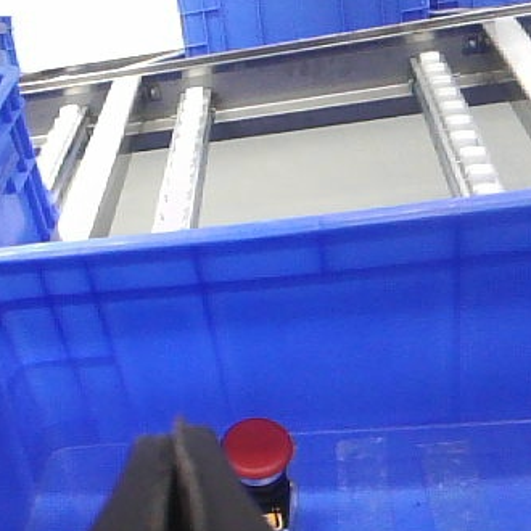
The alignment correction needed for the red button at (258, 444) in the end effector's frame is 0.048 meters right and 0.163 meters down.
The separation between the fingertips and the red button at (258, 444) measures 0.316 meters.
